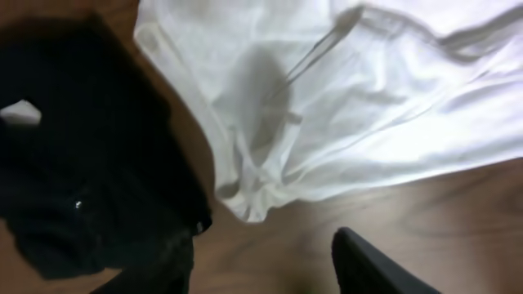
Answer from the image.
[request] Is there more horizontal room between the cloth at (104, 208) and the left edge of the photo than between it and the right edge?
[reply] no
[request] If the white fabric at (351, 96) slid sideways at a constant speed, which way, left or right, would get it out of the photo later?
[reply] left
